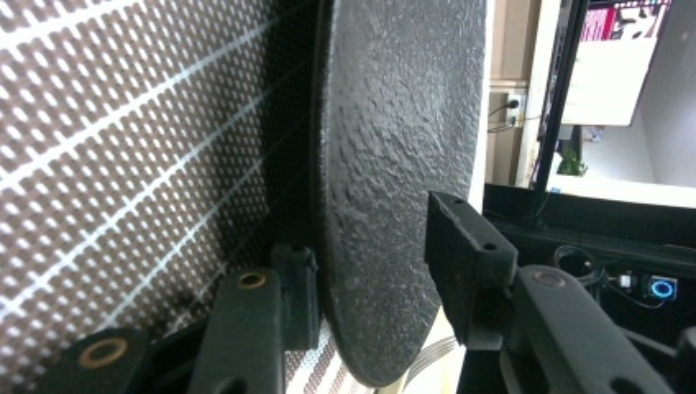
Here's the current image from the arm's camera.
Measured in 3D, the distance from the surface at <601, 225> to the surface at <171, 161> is 1.61 meters.
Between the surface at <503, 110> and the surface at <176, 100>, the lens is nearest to the surface at <176, 100>.
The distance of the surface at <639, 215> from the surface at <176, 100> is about 1.62 meters.
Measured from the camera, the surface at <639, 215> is 1.27 meters away.
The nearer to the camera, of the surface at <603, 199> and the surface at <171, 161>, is the surface at <171, 161>.
